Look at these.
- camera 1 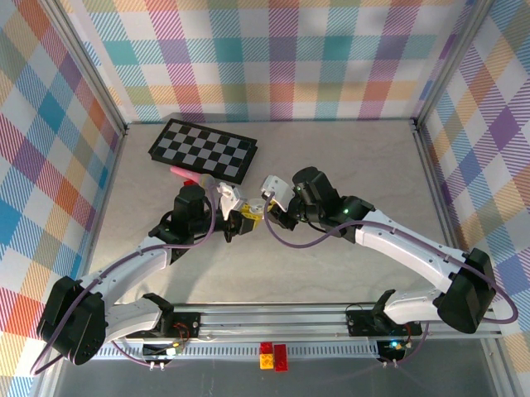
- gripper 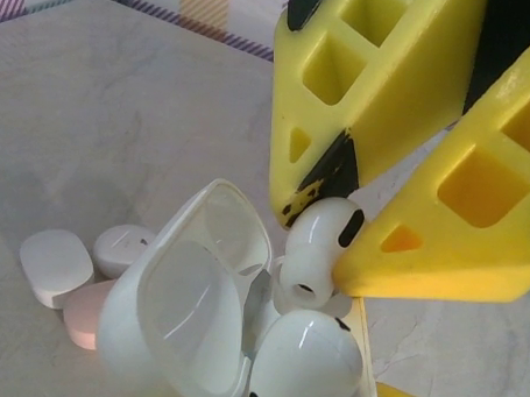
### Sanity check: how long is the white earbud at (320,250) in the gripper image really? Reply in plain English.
Looks like 0.022 meters.

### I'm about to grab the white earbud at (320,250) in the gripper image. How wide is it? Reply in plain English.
The white earbud at (320,250) in the gripper image: about 0.010 meters.

